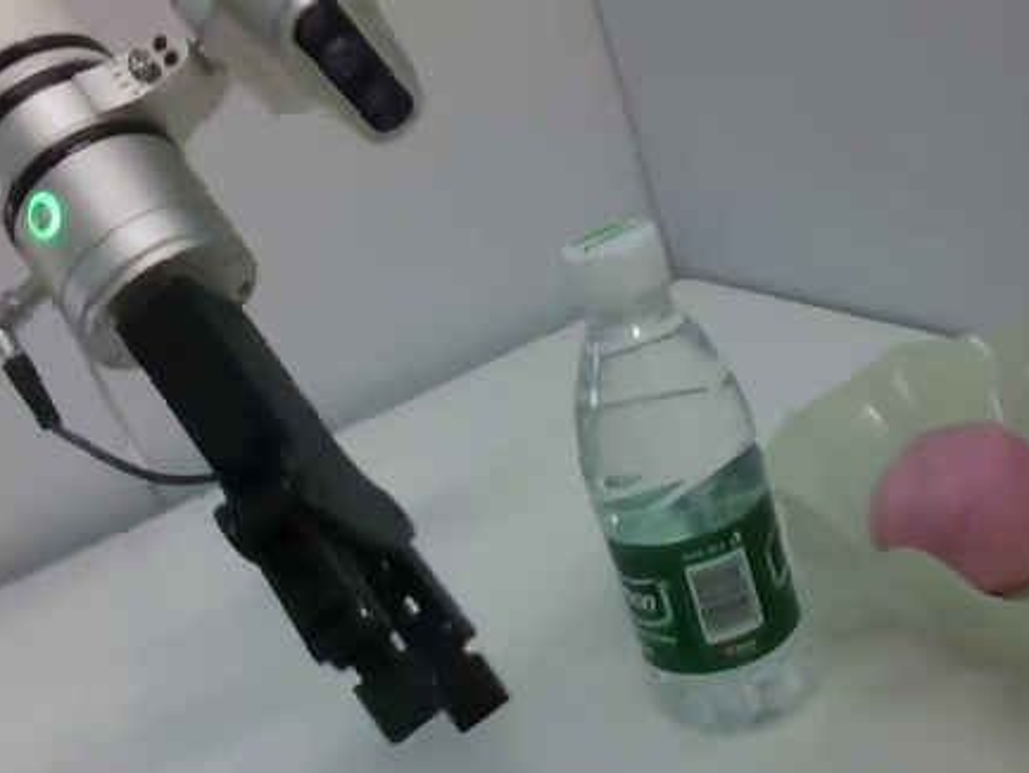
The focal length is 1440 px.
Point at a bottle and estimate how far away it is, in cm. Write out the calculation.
Pixel: (671, 457)
Edges: (598, 230), (757, 724)
Size in the image = sqrt((757 - 598)^2 + (724 - 230)^2) = 519 px
Real size: about 17.8 cm
Depth = focal length * real size / size in the image = 1440 * 17.8 / 519 = 49.4 cm
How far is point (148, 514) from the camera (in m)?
0.91
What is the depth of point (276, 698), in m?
0.63
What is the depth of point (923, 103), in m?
0.69
